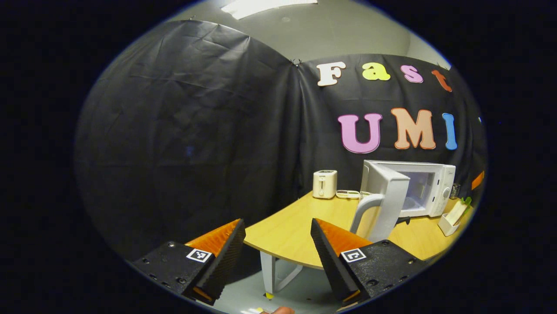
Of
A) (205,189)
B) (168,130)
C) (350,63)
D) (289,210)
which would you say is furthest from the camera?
(350,63)

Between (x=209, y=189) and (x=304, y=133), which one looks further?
(x=304, y=133)

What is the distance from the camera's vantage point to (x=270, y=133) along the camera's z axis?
78.9 cm

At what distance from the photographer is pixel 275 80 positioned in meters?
0.838

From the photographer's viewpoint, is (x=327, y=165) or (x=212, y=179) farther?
(x=327, y=165)

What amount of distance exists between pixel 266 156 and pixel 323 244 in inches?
27.13

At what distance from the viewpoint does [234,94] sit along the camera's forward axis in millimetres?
583

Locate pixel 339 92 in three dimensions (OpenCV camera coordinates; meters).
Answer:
(0.478, -0.593, 0.903)

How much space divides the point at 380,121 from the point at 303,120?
608 millimetres

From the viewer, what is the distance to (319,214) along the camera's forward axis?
52.4 centimetres

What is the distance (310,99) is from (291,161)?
0.616m

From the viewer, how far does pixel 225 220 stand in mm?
537

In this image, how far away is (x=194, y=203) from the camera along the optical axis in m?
0.436

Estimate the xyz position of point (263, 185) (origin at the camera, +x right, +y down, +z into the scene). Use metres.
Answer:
(-0.079, 0.163, 0.744)

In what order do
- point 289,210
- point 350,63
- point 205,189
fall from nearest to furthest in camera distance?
point 205,189, point 289,210, point 350,63

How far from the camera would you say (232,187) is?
1.915 ft

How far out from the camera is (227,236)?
3.83 inches

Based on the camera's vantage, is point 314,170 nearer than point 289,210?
No

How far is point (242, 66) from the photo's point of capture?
23.59 inches

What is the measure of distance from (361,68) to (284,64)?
0.676m

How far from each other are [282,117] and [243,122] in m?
0.326

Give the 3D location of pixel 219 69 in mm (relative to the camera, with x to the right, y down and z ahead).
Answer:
(-281, -487, 496)

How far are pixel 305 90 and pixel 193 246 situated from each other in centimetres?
131.3
